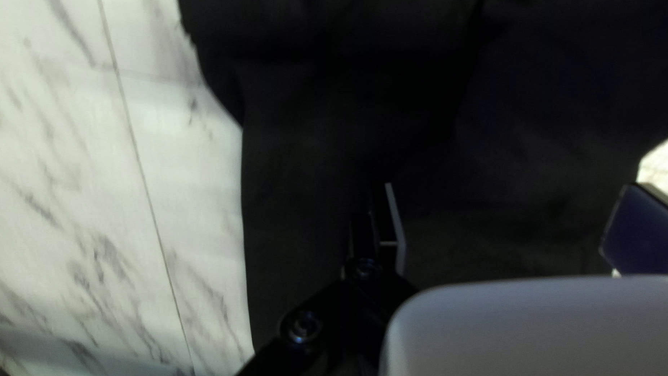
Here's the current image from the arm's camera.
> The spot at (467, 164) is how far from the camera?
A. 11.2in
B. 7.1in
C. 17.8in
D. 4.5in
B
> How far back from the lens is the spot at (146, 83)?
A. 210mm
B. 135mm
A
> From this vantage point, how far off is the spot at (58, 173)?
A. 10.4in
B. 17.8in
A
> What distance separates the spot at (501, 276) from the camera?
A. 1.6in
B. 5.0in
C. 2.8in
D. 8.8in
D
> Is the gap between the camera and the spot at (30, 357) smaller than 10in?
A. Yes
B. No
B
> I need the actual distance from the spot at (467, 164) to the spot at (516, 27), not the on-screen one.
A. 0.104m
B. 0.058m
B
